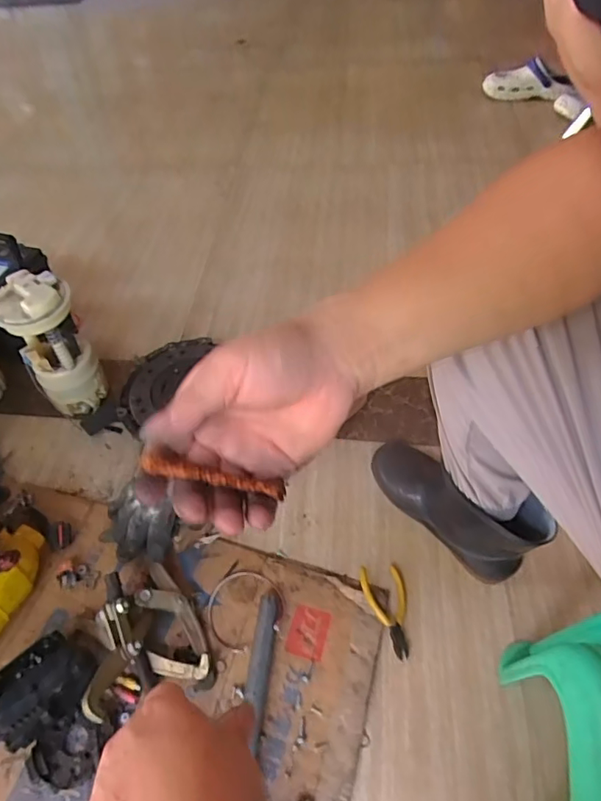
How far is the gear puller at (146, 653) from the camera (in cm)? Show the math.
Endpoints: (160, 564), (93, 722)
True size ≈ 20.7 cm
Size in pixels = √((160 − 93)² + (722 − 564)²) = 172 px
Focal length ≈ 520 px
Distance from the camera = focal length × true size ÷ size in pixels = 520 × 20.7 ÷ 172 = 62.6 cm
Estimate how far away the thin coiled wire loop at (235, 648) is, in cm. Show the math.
Endpoints: (262, 573), (213, 637)
True size ≈ 10.6 cm
Size in pixels = √((262 − 213)² + (637 − 573)²) = 81 px
Distance from the camera = focal length × true size ÷ size in pixels = 520 × 10.6 ÷ 81 = 68.0 cm
